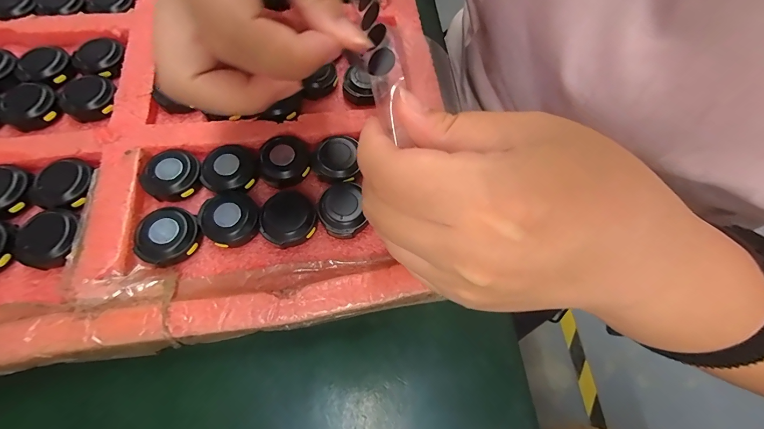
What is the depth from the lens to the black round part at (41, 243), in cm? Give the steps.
Opposite edges: (14, 239), (74, 238)
Actual span across the line of sight ≈ 3.0 cm
Span in the image = √((74 - 14)² + (239 - 238)²) = 60 px
Focal length ≈ 340 px
Distance = focal length · actual span / span in the image = 340 · 3.0 / 60 = 17.0 cm
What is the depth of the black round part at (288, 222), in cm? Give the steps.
Opposite edges: (288, 190), (288, 247)
Actual span across the line of sight ≈ 3.2 cm
Span in the image = 247 - 190 = 57 px
Distance = focal length · actual span / span in the image = 340 · 3.2 / 57 = 19.1 cm
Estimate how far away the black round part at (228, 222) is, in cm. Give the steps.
Opposite edges: (198, 216), (259, 216)
Actual span across the line of sight ≈ 3.3 cm
Span in the image = 259 - 198 = 61 px
Distance = focal length · actual span / span in the image = 340 · 3.3 / 61 = 18.4 cm
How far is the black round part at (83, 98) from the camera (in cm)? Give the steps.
Opposite edges: (58, 98), (113, 98)
Actual span across the line of sight ≈ 3.4 cm
Span in the image = 113 - 58 = 55 px
Distance = focal length · actual span / span in the image = 340 · 3.4 / 55 = 21.0 cm
